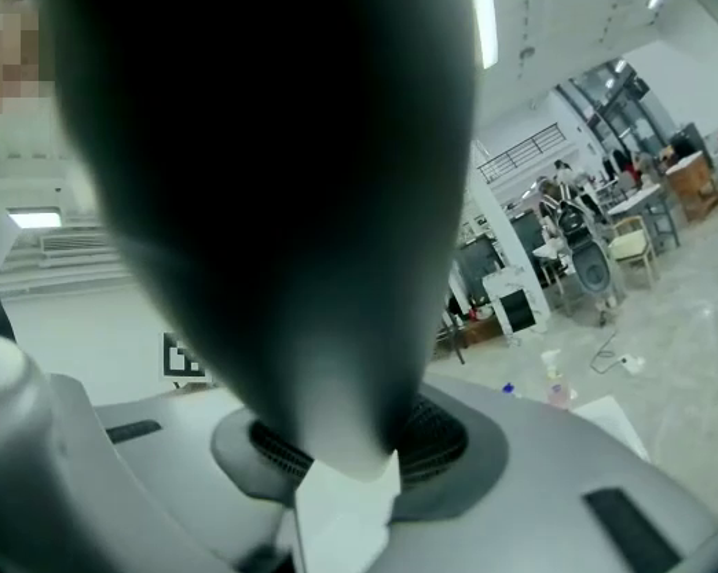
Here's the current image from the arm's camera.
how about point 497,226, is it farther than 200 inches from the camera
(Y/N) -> N
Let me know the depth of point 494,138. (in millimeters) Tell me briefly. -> In this image, the depth of point 494,138 is roughly 5655 millimeters.
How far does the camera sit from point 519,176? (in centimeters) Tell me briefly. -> From the viewpoint of this photo, point 519,176 is 590.6 centimeters away.
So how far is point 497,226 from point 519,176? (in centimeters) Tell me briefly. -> The distance separating point 497,226 and point 519,176 is roughly 656.0 centimeters.
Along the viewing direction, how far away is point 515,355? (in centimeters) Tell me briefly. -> The camera is separated from point 515,355 by 178.5 centimeters.
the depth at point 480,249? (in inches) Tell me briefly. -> Measured from the camera, point 480,249 is 100.1 inches away.
